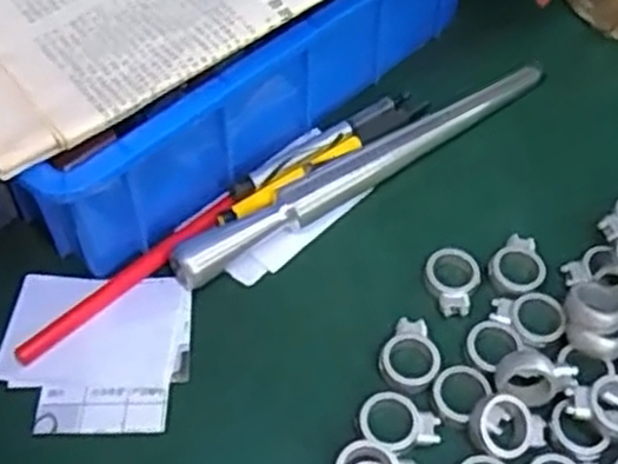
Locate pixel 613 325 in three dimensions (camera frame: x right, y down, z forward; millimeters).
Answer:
(134, 41, 362)

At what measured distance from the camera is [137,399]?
1.207 feet

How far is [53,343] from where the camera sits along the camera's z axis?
379 mm

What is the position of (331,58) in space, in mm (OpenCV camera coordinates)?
(12, -91, 428)

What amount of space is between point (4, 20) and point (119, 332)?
14.8cm

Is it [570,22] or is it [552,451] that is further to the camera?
[570,22]

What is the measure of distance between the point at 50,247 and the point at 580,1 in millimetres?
346

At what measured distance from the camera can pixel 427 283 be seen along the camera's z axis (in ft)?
1.301

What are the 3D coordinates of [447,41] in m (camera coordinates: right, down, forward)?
(0.084, -0.115, 0.492)

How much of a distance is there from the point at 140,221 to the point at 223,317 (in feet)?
0.199

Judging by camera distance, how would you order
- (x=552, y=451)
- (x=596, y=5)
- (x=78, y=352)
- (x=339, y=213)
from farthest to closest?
(x=596, y=5) → (x=339, y=213) → (x=78, y=352) → (x=552, y=451)

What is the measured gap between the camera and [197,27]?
354 millimetres

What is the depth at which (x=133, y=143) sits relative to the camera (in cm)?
34.0

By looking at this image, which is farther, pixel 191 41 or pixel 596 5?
pixel 596 5

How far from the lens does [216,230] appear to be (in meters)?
0.399

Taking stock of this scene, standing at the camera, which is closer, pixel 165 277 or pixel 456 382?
pixel 456 382

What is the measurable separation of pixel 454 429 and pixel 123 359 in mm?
149

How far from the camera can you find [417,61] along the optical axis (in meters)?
0.486

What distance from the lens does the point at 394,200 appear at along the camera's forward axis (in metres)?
0.433

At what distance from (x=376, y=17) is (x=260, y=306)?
160 millimetres

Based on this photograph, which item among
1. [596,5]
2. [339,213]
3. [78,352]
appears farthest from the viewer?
[596,5]

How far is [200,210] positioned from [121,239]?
0.134ft

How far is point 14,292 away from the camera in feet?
1.301
